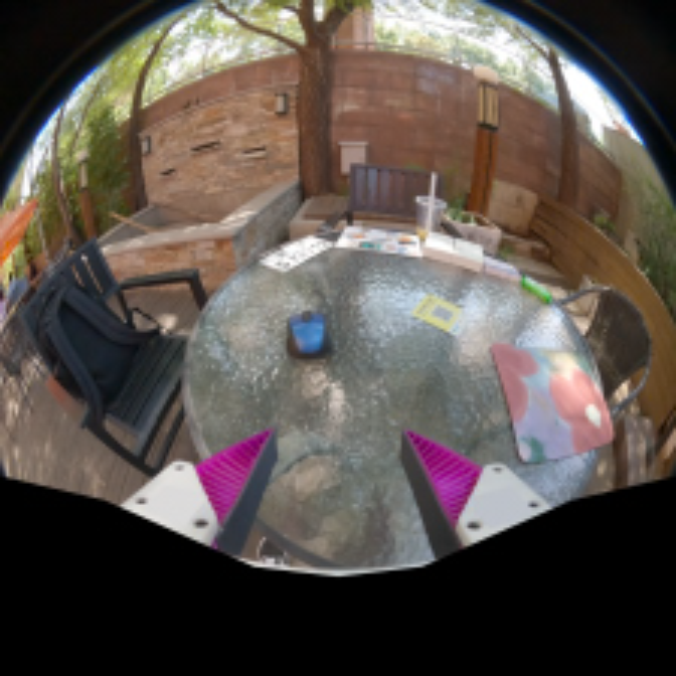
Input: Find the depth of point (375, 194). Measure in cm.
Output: 116.4 centimeters
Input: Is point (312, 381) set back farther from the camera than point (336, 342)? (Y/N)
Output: N
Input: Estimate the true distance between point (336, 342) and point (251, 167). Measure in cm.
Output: 334.0 centimeters
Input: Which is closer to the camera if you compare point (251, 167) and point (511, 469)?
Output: point (511, 469)
